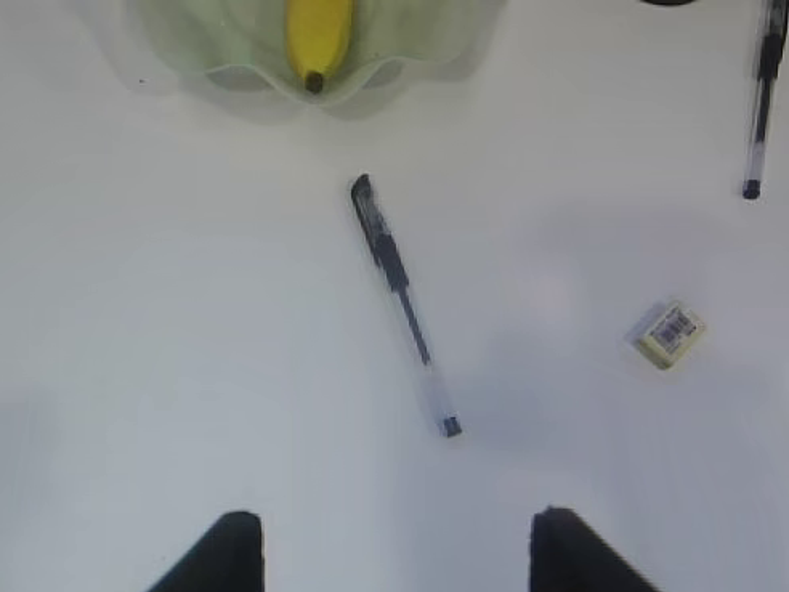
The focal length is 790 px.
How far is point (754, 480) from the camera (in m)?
0.415
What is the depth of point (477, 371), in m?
0.416
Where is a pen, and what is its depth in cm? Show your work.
Position in the image: (374, 225)
Edges: (357, 180), (454, 435)
Size in pixels = sqrt((454 - 357)^2 + (435 - 180)^2) = 273 px
True size: about 14.9 cm
Depth = focal length * true size / size in pixels = 790 * 14.9 / 273 = 43.1 cm
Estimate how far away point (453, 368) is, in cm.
41.5
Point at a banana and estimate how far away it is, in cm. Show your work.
Position in the image: (316, 31)
Edges: (287, 47), (347, 47)
Size in pixels = 347 - 287 = 60 px
True size: about 3.1 cm
Depth = focal length * true size / size in pixels = 790 * 3.1 / 60 = 40.8 cm
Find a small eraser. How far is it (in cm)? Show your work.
Position in the image: (677, 328)
Edges: (650, 358), (691, 311)
Size in pixels = sqrt((691 - 650)^2 + (358 - 311)^2) = 62 px
True size: about 3.5 cm
Depth = focal length * true size / size in pixels = 790 * 3.5 / 62 = 44.6 cm
